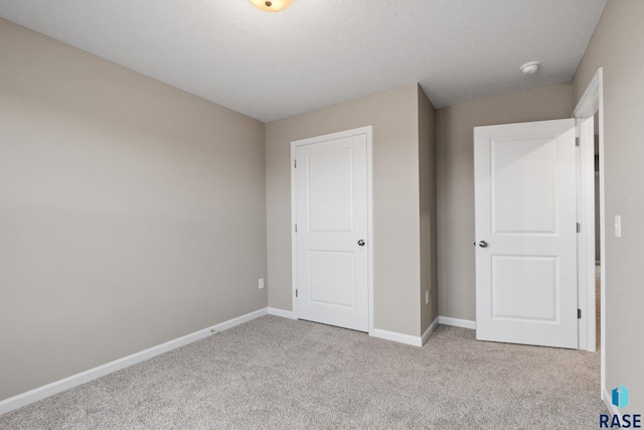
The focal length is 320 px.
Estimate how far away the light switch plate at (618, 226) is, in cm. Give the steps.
Opposite edges: (617, 215), (618, 237)
Real span ≈ 12.0 cm
Span in pixels = √((618 - 617)² + (237 - 215)²) = 22 px
Depth = focal length × real span / span in pixels = 320 × 12.0 / 22 = 174.5 cm
